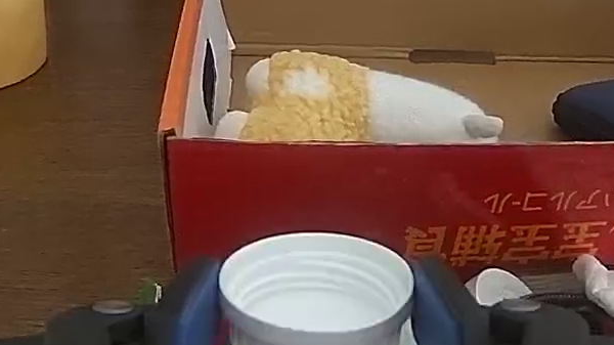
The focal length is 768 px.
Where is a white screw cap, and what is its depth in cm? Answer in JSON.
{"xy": [312, 282], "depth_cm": 13.2}
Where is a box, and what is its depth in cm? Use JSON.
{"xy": [528, 210], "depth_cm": 28.3}
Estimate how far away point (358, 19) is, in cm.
48.8
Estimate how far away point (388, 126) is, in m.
0.338
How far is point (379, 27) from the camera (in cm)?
49.1
